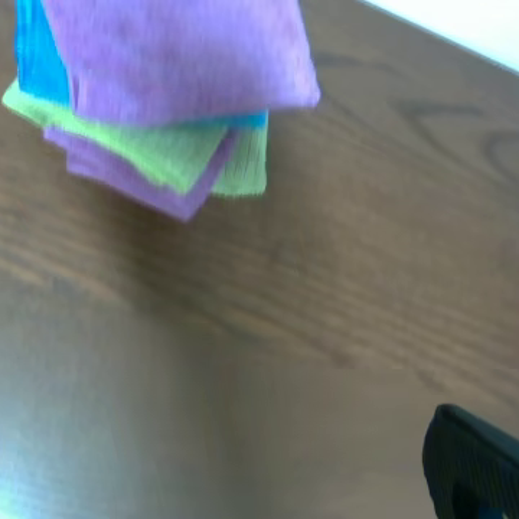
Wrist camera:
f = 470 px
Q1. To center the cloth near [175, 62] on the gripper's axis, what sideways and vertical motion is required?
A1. 16 mm left, then 57 mm up.

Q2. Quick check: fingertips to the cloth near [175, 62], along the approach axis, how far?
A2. 200 mm.

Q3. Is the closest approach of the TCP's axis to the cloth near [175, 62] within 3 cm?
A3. No.

